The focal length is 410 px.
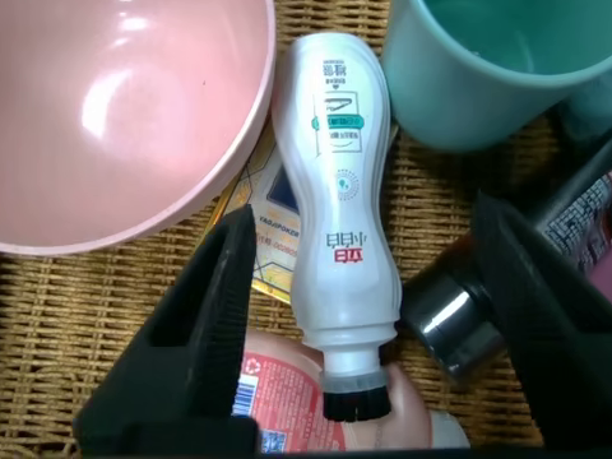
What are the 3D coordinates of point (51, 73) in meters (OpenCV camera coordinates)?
(-0.111, -0.069, 0.186)

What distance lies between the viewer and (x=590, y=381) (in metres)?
0.066

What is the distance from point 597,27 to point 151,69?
17.7 centimetres

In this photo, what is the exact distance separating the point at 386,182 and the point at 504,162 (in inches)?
2.31

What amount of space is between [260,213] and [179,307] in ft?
0.309

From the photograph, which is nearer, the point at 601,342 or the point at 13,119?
the point at 601,342

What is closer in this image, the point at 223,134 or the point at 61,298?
the point at 223,134

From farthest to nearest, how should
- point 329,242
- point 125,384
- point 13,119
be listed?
1. point 13,119
2. point 329,242
3. point 125,384

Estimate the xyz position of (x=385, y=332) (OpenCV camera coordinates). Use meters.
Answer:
(0.029, 0.037, 0.146)

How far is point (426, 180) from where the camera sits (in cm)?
19.8

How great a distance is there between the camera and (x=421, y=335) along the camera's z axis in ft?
0.500

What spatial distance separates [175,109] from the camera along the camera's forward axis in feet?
0.620

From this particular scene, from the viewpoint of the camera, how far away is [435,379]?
0.616 ft

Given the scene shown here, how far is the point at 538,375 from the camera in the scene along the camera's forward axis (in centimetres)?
8.3

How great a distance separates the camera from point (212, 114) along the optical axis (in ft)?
0.601

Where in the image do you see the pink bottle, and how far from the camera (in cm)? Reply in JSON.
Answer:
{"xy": [301, 402], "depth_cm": 16.9}

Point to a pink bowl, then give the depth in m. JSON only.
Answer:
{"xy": [83, 115], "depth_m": 0.189}

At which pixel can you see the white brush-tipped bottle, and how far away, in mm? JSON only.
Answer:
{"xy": [335, 191], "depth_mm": 151}

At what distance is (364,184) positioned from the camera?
154mm

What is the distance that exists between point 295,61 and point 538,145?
0.126m
